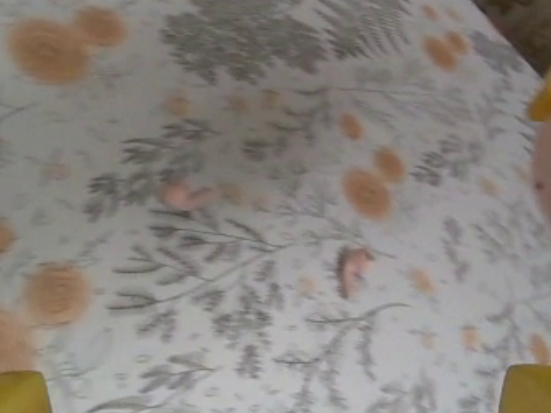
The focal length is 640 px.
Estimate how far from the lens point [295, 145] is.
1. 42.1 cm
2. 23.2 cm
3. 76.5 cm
1.
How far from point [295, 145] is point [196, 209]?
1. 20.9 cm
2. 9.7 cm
2.
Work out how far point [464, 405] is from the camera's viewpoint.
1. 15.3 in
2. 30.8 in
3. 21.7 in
1.
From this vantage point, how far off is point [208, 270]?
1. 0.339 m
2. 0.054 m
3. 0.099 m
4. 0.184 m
1.
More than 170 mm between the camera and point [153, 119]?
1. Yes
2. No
1.
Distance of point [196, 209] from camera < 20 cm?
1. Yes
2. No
2.
